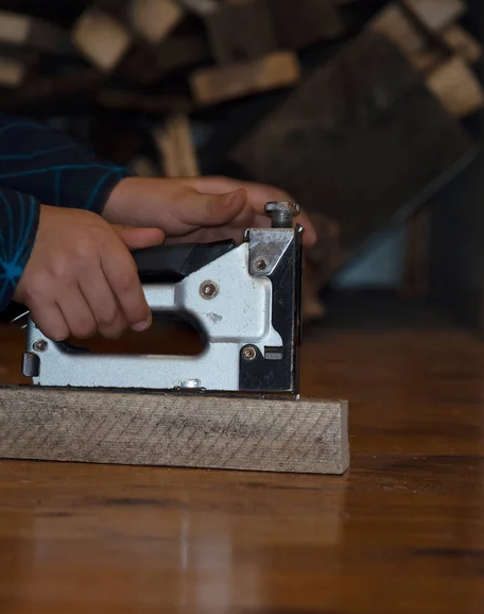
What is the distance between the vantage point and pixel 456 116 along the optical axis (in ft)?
10.6

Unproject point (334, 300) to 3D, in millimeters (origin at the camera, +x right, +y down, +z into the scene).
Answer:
(434, -32, 4399)

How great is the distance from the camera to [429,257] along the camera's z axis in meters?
4.62

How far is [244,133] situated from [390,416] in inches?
70.6

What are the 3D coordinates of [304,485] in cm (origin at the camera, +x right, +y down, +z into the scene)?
(8, 22, 115)

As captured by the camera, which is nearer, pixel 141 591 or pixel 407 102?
pixel 141 591

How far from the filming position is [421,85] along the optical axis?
3066 millimetres

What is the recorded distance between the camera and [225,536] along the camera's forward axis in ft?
3.11

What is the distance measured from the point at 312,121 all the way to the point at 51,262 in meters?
2.00

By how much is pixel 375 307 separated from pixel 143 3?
5.54 feet

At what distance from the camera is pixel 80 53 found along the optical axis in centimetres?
306

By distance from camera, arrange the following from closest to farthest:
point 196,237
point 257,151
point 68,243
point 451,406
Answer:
point 68,243, point 196,237, point 451,406, point 257,151

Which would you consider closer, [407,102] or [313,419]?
[313,419]

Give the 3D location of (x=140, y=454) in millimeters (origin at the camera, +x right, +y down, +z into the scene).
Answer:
(-133, 193, 1234)

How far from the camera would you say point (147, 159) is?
3.50 m

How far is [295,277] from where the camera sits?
1189 mm

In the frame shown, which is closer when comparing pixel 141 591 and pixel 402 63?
pixel 141 591

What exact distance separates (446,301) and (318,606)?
3.39 m

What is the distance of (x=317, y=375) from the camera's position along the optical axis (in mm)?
2166

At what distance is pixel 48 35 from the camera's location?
3.01 meters

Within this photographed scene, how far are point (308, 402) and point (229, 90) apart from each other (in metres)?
2.04

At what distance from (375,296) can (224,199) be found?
3356 millimetres

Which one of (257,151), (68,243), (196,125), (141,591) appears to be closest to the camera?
(141,591)
